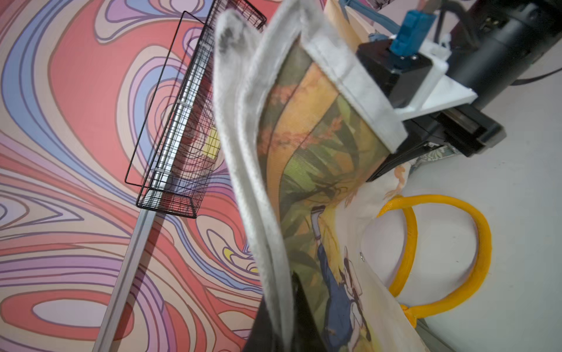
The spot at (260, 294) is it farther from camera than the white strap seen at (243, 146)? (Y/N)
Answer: Y.
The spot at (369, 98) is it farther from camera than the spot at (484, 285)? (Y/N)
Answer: N.
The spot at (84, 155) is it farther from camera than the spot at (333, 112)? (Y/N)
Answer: Y.
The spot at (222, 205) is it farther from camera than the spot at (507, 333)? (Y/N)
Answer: Y.
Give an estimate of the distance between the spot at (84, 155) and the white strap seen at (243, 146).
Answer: 0.533 meters.
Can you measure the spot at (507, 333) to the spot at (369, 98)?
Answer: 0.387 meters.
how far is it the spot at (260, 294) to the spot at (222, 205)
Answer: 0.299 meters.
